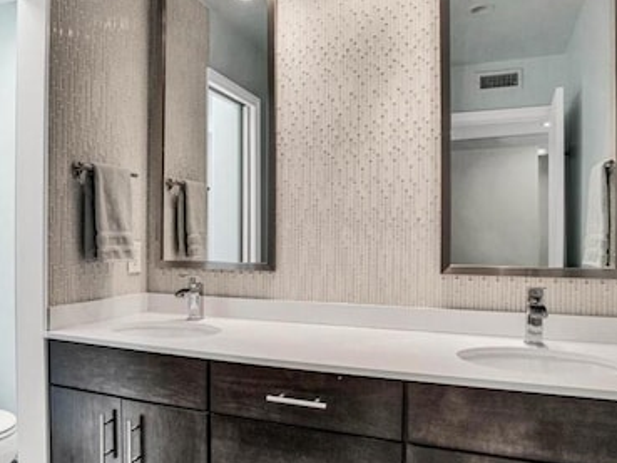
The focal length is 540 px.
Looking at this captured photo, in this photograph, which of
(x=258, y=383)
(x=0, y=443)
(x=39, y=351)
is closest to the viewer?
(x=258, y=383)

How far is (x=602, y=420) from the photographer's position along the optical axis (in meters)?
1.23

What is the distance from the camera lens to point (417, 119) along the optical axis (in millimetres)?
1980

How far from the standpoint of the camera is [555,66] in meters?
1.86

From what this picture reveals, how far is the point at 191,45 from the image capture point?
228 centimetres

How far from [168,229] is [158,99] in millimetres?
573

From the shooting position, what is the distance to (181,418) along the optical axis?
157 centimetres

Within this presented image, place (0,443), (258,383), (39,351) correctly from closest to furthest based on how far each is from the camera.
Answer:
(258,383)
(39,351)
(0,443)

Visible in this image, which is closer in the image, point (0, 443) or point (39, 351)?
point (39, 351)

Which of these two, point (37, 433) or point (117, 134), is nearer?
point (37, 433)

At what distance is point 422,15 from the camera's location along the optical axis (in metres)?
1.99

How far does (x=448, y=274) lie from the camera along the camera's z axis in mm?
1926

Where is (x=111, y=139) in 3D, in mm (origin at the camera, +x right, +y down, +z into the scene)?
(-790, -366, 2094)

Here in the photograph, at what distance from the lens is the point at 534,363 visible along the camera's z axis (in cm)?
167

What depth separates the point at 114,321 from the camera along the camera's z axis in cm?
203

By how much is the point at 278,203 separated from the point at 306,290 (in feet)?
1.19

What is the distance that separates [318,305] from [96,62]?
126 cm

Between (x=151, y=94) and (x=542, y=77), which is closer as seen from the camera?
(x=542, y=77)

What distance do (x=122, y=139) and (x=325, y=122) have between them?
2.71ft

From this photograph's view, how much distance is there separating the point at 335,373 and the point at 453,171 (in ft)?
2.88

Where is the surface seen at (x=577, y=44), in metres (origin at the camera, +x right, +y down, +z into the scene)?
(0.85, -0.60, 1.85)

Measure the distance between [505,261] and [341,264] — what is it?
56 cm

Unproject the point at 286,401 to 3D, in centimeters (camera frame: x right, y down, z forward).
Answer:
(-6, 46, 145)
